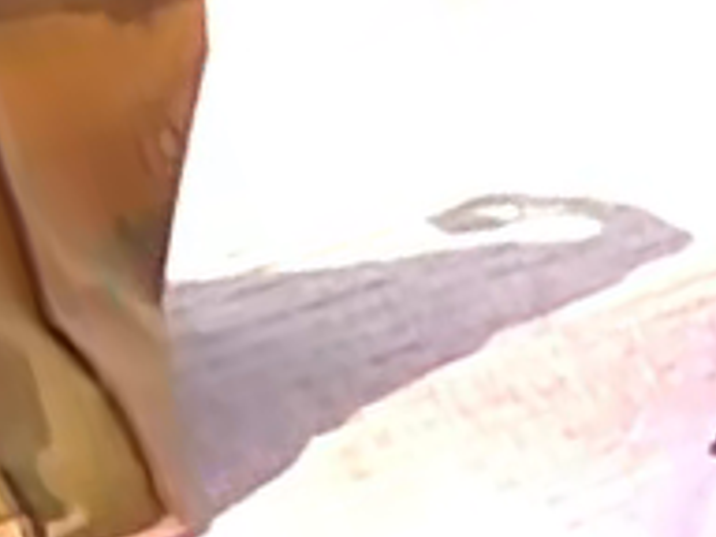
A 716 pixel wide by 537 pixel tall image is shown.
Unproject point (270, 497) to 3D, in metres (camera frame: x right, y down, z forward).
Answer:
(-0.044, 0.115, 1.101)

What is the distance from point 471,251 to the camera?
131.1 cm

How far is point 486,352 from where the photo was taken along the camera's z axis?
1.22 meters

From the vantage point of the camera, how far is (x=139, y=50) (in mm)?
1079

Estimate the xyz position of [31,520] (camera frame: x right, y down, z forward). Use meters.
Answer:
(-0.153, 0.118, 1.037)

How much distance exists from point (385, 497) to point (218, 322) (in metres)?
0.20

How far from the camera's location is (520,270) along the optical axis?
1300 mm

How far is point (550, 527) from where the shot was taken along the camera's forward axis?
3.374ft

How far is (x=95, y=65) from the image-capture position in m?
1.07

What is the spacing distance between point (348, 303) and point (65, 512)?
27.9 centimetres

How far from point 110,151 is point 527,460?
10.14 inches

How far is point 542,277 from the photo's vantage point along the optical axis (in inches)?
50.96

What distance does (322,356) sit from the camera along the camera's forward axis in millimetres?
1225

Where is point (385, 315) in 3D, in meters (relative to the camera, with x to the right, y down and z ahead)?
(0.016, 0.027, 1.268)

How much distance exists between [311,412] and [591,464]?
0.601ft

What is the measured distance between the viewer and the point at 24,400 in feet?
3.41
